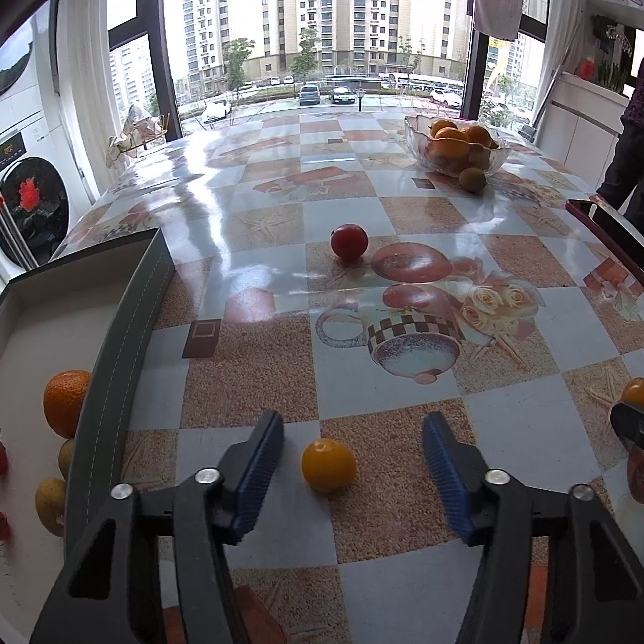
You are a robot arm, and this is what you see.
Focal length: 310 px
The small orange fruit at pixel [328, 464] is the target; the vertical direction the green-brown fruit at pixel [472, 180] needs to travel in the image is down.
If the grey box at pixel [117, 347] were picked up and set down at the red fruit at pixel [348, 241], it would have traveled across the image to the right.
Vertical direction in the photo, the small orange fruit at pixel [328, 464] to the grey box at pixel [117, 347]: up.
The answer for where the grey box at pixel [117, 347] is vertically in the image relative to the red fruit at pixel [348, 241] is down.
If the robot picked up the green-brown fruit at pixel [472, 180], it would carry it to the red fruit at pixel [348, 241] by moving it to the left in the frame.
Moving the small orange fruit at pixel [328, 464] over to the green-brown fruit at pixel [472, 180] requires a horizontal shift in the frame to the right.
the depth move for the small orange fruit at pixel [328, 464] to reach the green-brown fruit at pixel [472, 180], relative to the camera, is farther
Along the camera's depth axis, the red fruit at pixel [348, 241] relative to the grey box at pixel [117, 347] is farther.
